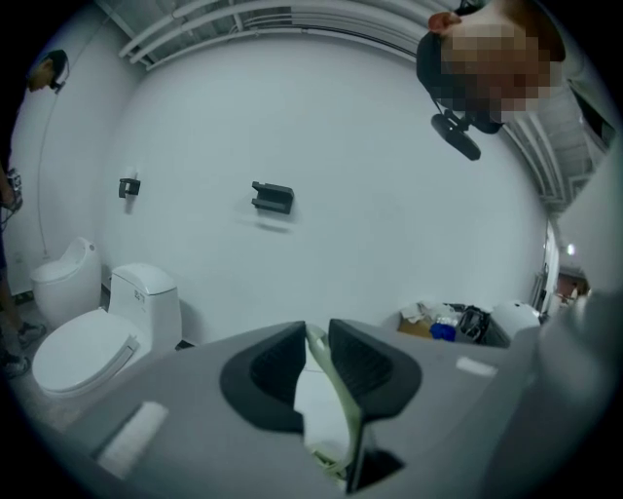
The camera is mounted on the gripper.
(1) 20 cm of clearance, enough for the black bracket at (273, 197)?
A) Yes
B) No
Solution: A
